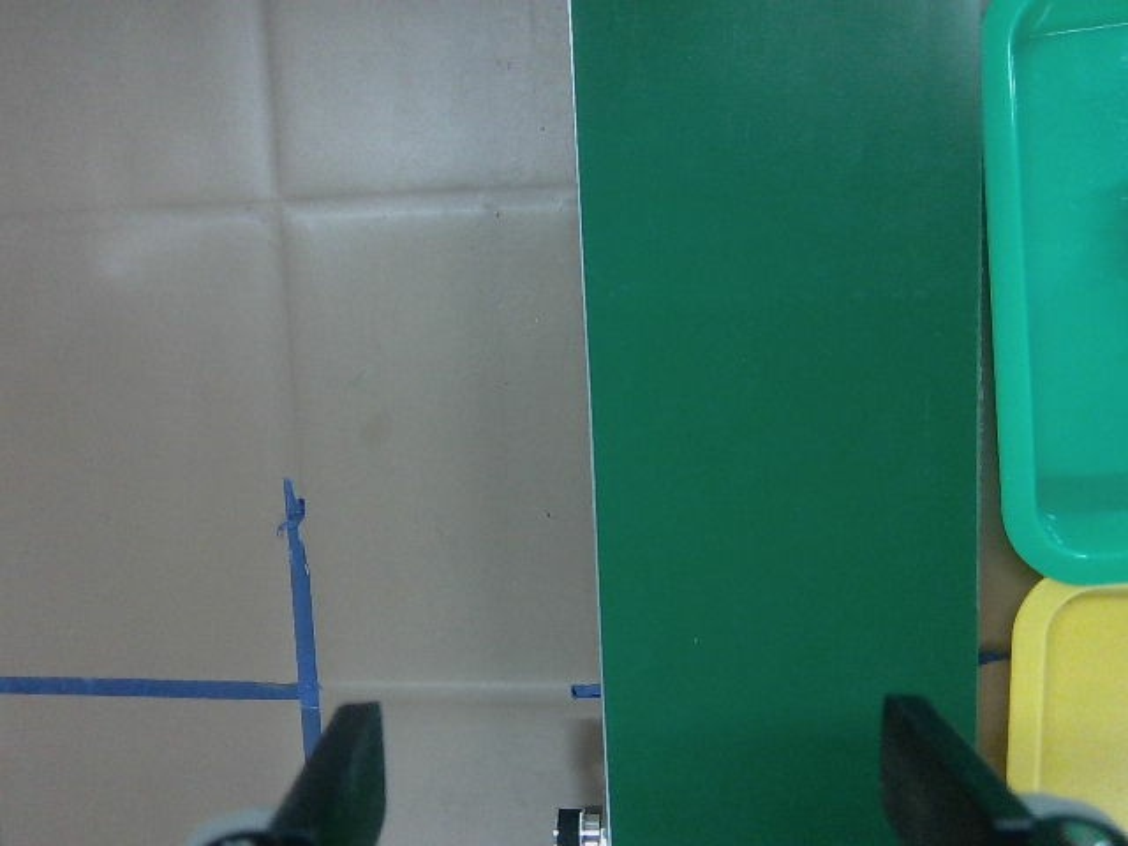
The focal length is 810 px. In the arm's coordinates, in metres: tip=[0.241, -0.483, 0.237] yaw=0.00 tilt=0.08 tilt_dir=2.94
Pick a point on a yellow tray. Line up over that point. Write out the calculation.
Yellow tray: at (1067, 741)
Going straight down, the gripper lands at: (633, 537)
Gap right in the image ≈ 0.206 m
Gap up in the image ≈ -0.114 m
Image right, in the arm's axes = (cos(yaw), sin(yaw)) = (cos(0.00), sin(0.00)) = (1.000, 0.000)
Image up, in the arm's axes = (-sin(yaw), cos(yaw)) = (0.000, 1.000)
Move = gap right × image right + gap up × image up = 0.206 × (1.000, 0.000) + (-0.114) × (0.000, 1.000) = (0.206, -0.114) m
Goal = tip + move = (0.241, -0.483) + (0.206, -0.114) = (0.447, -0.597) m
Distance to move = √(0.206² + (-0.114)²) = 0.235 m
Lined up before the move (within 0.02 m)? 0.235 ≥ 0.02, so no
